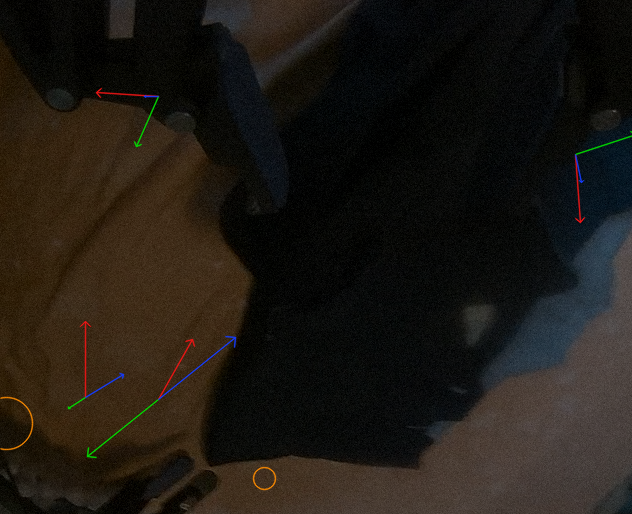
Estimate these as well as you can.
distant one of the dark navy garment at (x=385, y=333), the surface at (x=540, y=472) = surface at (x=540, y=472)
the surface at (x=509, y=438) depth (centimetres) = 44.5
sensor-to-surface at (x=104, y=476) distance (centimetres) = 33.0
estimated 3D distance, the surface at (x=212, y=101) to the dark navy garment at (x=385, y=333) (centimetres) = 24.3
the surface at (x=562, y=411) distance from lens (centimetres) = 45.8
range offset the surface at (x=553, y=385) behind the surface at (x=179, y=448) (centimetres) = 8.4
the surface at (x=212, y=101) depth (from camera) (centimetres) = 7.8
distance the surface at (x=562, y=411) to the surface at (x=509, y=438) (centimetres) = 8.6
